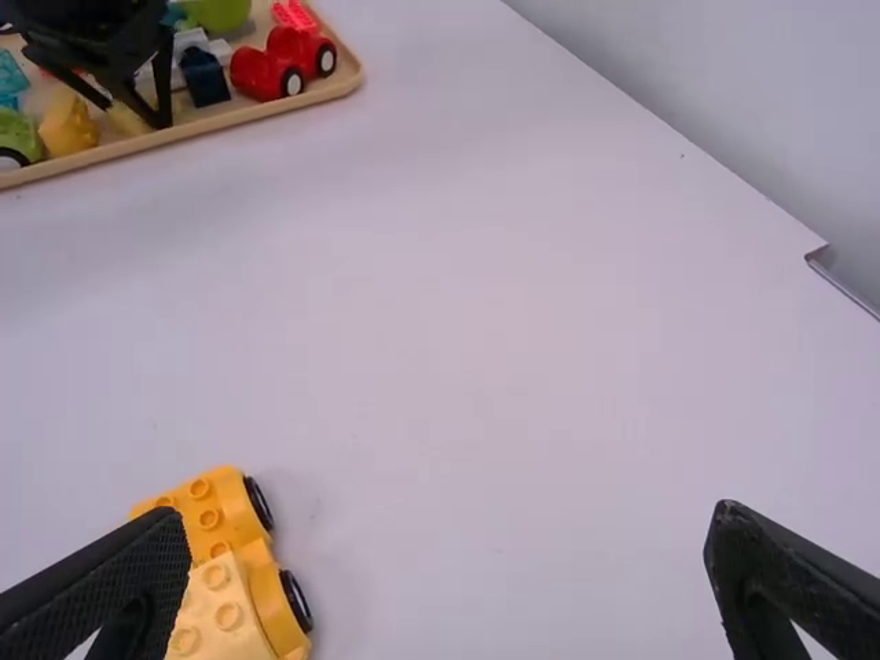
sideways and vertical correction to aim the gripper at the paler yellow block at [215, 615]? Round it. left 8 cm and down 10 cm
find the forward offset of the paler yellow block at [215, 615] from the fingertips along the approach axis
Round it. about 6 cm
